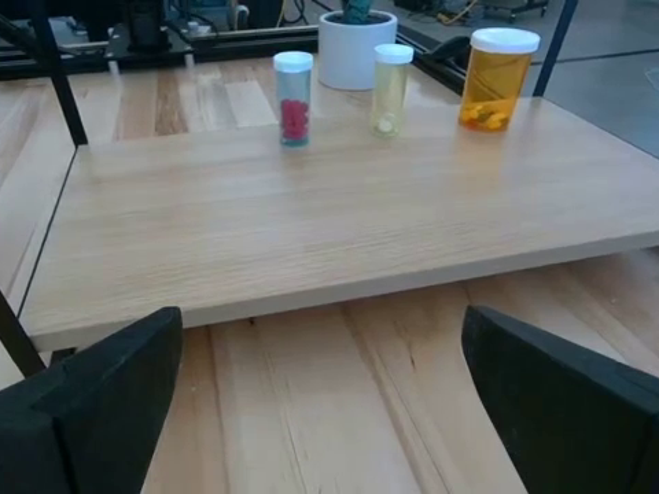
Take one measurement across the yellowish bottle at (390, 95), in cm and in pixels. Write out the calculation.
True span ~ 7.3 cm
Edges: (387, 137), (394, 43)
Apparent span = sqrt((394 - 387)**2 + (137 - 43)**2) = 94 px
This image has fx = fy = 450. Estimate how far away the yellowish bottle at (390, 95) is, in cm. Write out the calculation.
Distance = focal length * true span / apparent span = 450 * 7.3 / 94 = 34.9 cm
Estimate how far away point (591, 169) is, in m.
0.323
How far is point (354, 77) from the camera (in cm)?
58.3
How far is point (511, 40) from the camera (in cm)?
33.8
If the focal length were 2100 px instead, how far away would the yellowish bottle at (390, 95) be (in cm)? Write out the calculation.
Distance = focal length * true span / apparent span = 2100 * 7.3 / 94 = 163.1 cm
